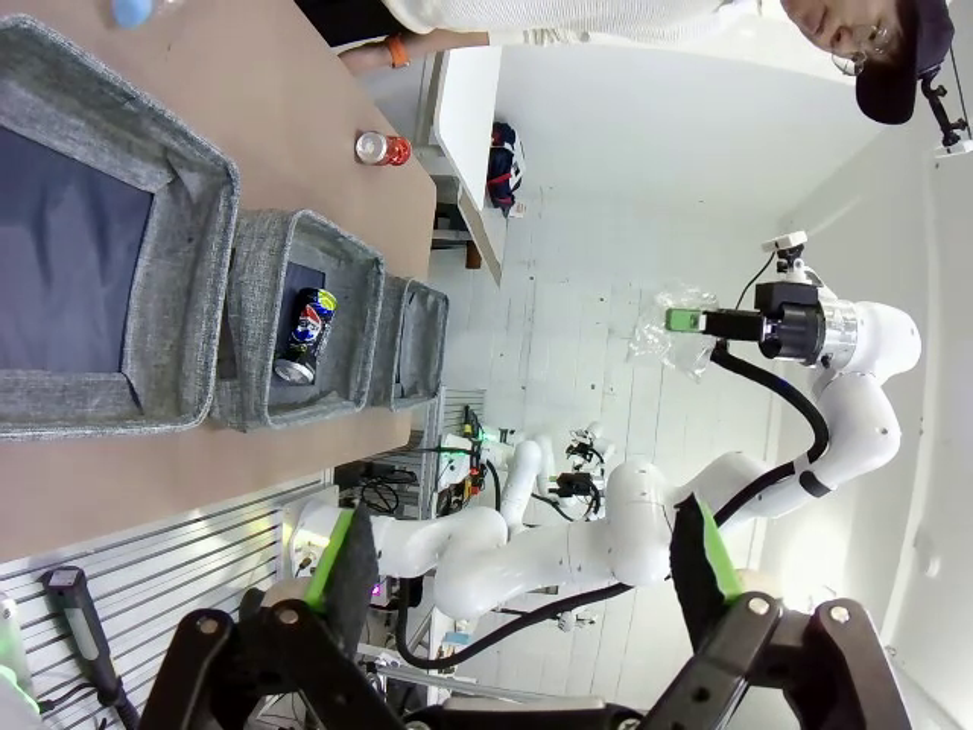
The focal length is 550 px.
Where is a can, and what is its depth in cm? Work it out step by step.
Position in the image: (295, 365)
Opposite edges: (290, 383), (321, 289)
Size in the image = √((321 − 290)² + (383 − 289)²) = 99 px
Actual size ≈ 12.2 cm
Depth = focal length × actual size / size in the image = 550 × 12.2 / 99 = 67.8 cm
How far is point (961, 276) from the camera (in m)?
1.456
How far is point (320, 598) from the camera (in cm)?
10.1
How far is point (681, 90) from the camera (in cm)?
213.0
